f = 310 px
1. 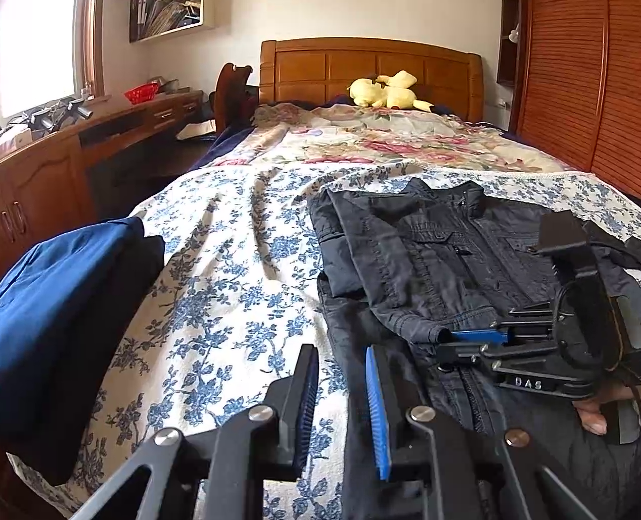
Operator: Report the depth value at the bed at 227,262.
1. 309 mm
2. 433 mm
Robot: 2. 433 mm
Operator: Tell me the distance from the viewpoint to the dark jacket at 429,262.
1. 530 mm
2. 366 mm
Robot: 2. 366 mm
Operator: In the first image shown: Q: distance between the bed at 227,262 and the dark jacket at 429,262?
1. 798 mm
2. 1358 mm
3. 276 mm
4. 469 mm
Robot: 3. 276 mm
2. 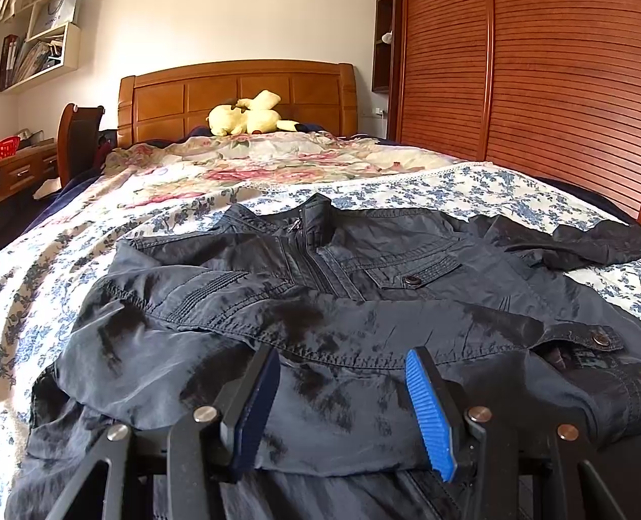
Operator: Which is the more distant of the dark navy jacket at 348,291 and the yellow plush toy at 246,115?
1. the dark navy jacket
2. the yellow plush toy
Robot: 2. the yellow plush toy
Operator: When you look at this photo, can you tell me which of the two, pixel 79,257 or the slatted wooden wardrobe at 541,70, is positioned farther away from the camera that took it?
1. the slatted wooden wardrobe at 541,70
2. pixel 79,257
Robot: 1. the slatted wooden wardrobe at 541,70
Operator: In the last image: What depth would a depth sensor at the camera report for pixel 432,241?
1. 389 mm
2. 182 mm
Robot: 1. 389 mm
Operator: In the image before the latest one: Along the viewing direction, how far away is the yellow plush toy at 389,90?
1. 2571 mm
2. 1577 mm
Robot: 2. 1577 mm
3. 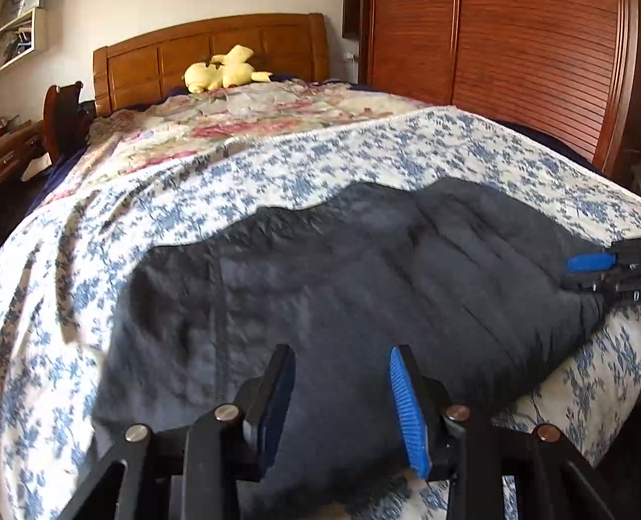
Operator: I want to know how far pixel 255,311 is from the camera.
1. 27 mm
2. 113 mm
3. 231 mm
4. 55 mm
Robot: 3. 231 mm
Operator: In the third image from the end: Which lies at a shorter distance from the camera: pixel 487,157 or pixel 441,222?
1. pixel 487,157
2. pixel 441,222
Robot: 2. pixel 441,222
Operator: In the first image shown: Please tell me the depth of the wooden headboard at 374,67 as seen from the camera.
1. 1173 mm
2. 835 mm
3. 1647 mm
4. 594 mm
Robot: 3. 1647 mm
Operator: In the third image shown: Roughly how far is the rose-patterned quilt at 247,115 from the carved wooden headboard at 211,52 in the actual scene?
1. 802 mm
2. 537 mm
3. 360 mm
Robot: 1. 802 mm
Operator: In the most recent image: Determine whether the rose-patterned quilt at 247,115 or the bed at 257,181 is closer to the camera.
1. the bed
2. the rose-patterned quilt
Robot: 1. the bed
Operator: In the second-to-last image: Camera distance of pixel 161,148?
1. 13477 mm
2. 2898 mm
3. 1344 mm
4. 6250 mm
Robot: 3. 1344 mm
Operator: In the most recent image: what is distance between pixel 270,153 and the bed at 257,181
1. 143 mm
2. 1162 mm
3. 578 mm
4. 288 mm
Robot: 1. 143 mm
